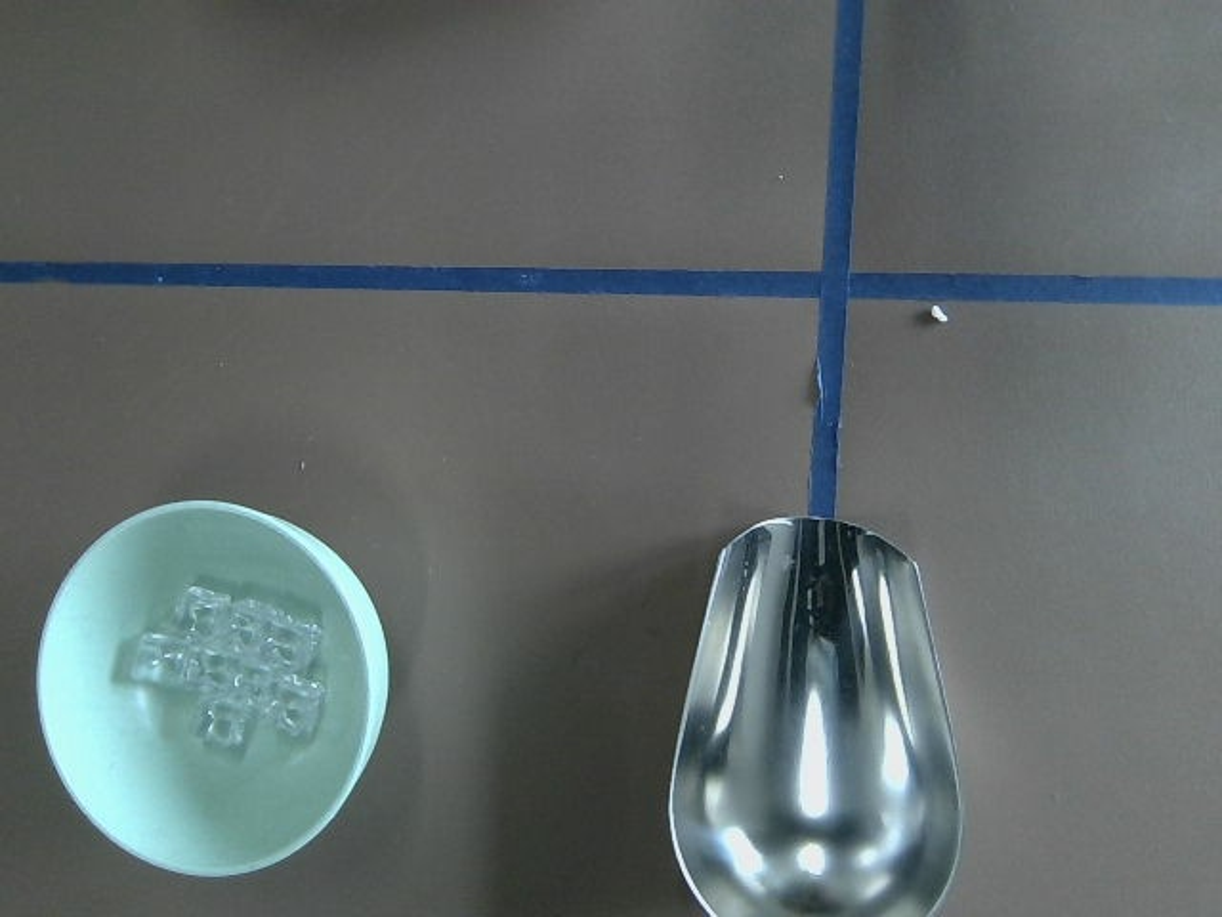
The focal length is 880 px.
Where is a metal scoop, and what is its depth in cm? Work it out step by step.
Position in the image: (818, 744)
Edges: (682, 717), (948, 717)
Span in the image = 948 - 682 = 266 px
True span ≈ 9.3 cm
Depth = focal length * true span / span in the image = 880 * 9.3 / 266 = 30.8 cm
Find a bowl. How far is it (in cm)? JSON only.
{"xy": [115, 765], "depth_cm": 35.0}
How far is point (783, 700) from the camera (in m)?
0.31
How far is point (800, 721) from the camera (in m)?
0.31
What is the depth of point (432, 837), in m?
0.36
